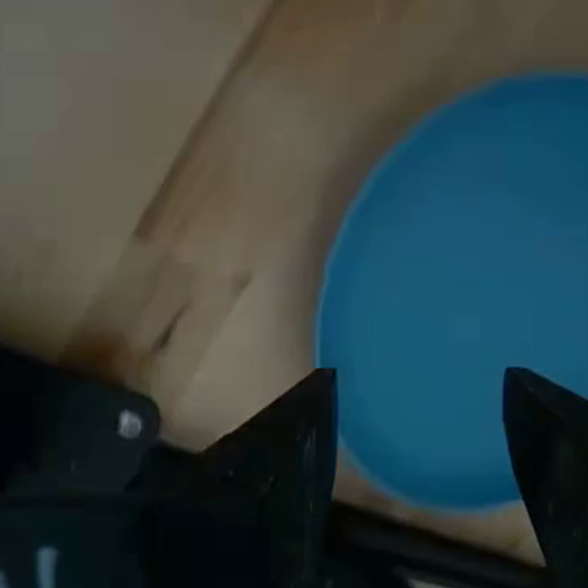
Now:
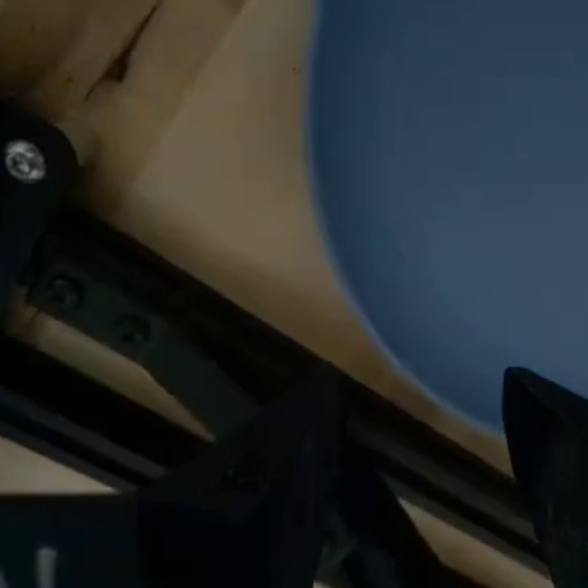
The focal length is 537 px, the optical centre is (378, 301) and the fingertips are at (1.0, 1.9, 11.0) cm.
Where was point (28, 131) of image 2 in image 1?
[130, 405]
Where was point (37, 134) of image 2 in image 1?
[136, 405]
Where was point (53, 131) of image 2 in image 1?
[142, 398]
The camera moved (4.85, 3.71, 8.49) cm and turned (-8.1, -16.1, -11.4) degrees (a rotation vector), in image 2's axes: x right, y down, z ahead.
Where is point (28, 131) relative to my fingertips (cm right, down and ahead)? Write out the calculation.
In image 1: (130, 405)
Lens distortion: small
Corrected for the turn = (130, 405) rotated by (8.1, 16.1, 11.4) degrees = (290, 291)
Parallax in x = 290 − 28 = 262 px
Pixels from centre = 290 − 378 = -88 px
Depth = (focal length × move right − pixels from centre × move ahead) ÷ parallax = (537 × 4.85 − (-88) × 8.49) ÷ 262 = (2604.45 − (-747.12)) ÷ 262 = 3351.57 ÷ 262 = 12.8 cm
Right of the camera = (x − centre x) × depth ÷ focal length = (28 − 378) × 12.8 ÷ 537 = -8.3 cm
Down from the camera = (y − centre y) × depth ÷ focal length = (131 − 301) × 12.8 ÷ 537 = -4.1 cm
Offset = (right, down, depth) − fingertips = (-8.3, -4.1, 12.8) − (1.0, 1.9, 11.0) = (-9.3, -6.0, 1.8) cm
Would the fingertips close on that exact spot? no
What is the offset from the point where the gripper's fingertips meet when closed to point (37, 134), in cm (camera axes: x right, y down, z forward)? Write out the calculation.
In image 1: (136, 405)
Lens distortion: small
Corrected for the turn = (136, 405) rotated by (8.1, 16.1, 11.4) degrees = (295, 292)
Parallax in x = 295 − 37 = 258 px
Pixels from centre = 295 − 378 = -83 px
Depth = (focal length × move right − pixels from centre × move ahead) ÷ parallax = (537 × 4.85 − (-83) × 8.49) ÷ 258 = (2604.45 − (-704.67)) ÷ 258 = 3309.12 ÷ 258 = 12.8 cm
Right of the camera = (x − centre x) × depth ÷ focal length = (37 − 378) × 12.8 ÷ 537 = -8.1 cm
Down from the camera = (y − centre y) × depth ÷ focal length = (134 − 301) × 12.8 ÷ 537 = -4.0 cm
Offset = (right, down, depth) − fingertips = (-8.1, -4.0, 12.8) − (1.0, 1.9, 11.0) = (-9.1, -5.9, 1.8) cm
Would the fingertips close on that exact spot? no
